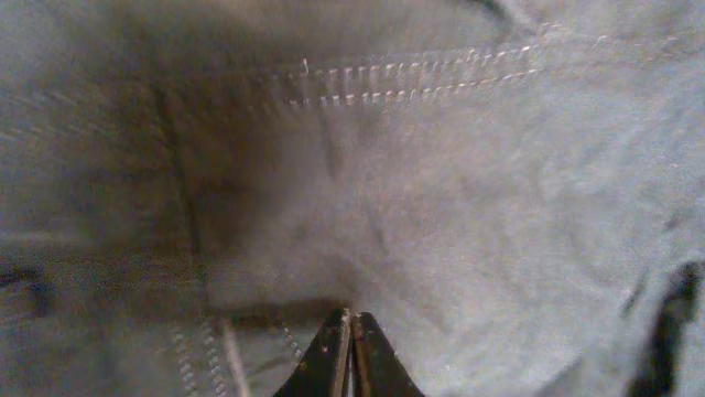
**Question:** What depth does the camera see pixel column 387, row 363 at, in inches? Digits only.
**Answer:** 2.5

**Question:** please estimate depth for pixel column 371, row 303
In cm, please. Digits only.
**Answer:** 12.7

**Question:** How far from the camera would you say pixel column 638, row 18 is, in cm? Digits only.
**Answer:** 13.7

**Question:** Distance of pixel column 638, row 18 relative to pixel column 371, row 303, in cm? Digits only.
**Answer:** 15.0

